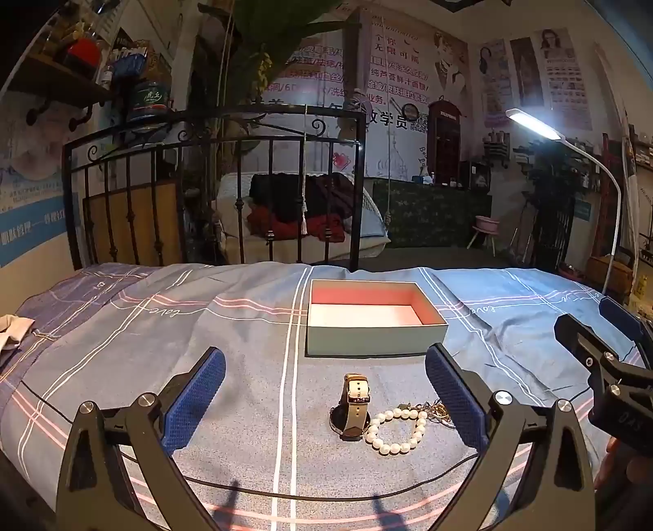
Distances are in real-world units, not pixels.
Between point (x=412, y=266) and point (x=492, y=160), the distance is 2.21 m.
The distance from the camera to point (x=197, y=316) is 0.38 m.
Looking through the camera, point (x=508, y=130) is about 2.22 m away.
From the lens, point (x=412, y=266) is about 2.13 m away.
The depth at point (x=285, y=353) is 0.32 m.
